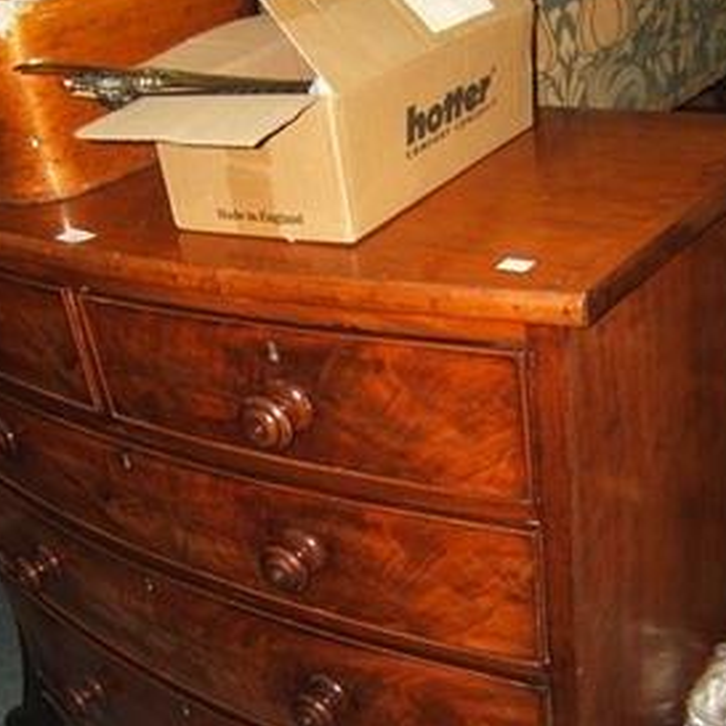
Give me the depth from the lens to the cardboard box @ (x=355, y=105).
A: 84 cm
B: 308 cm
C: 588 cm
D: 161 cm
D
